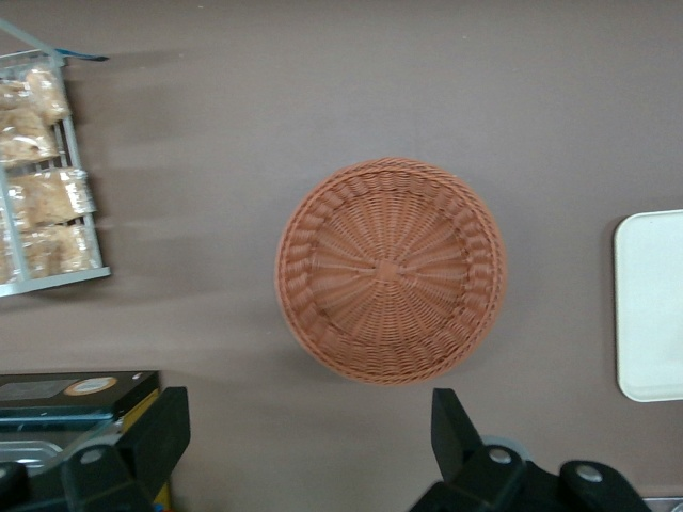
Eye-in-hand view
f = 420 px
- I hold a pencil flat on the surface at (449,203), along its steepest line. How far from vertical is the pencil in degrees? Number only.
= 33
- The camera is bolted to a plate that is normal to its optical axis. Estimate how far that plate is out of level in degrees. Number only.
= 6
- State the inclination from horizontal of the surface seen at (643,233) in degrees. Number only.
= 0
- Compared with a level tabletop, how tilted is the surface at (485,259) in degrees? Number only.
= 58
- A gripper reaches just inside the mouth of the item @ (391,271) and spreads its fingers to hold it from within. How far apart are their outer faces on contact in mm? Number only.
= 275
